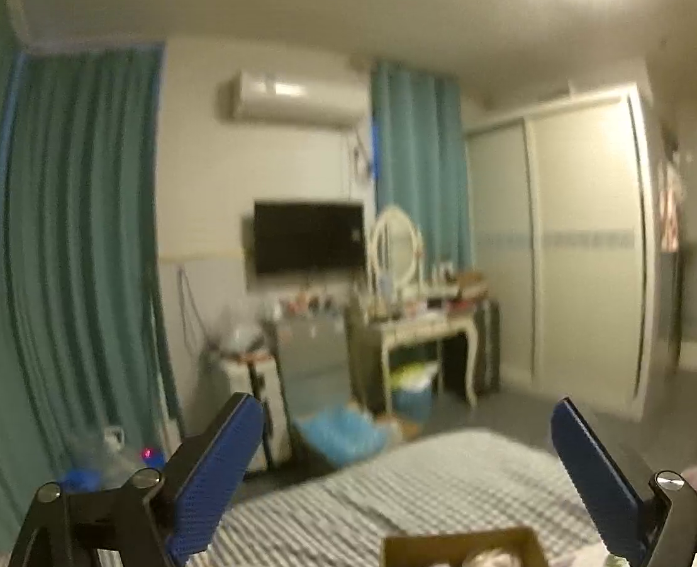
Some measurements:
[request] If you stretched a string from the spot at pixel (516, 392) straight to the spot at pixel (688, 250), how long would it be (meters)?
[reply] Approximately 1.90 m
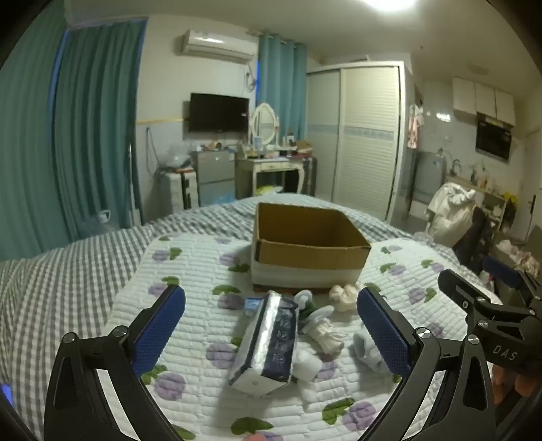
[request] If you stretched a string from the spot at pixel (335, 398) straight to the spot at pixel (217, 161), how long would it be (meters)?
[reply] Approximately 1.95 m
